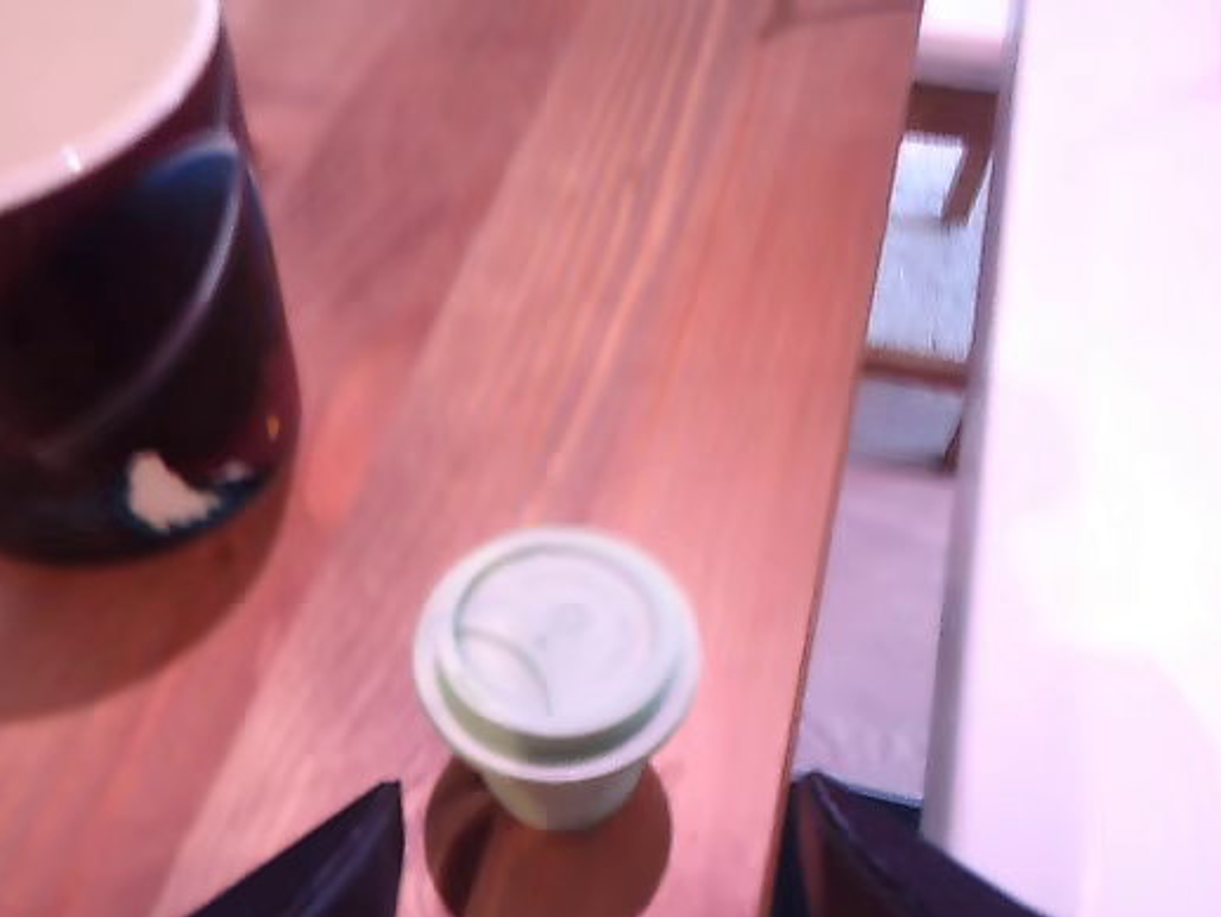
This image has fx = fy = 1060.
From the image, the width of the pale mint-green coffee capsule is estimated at 0.036 metres.
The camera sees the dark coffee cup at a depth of 0.138 metres.
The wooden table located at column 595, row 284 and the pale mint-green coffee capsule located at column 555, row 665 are 0.120 metres apart.
